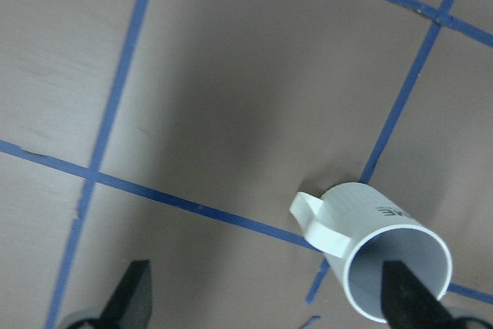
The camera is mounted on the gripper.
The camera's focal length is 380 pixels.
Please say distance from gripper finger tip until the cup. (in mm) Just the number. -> 149
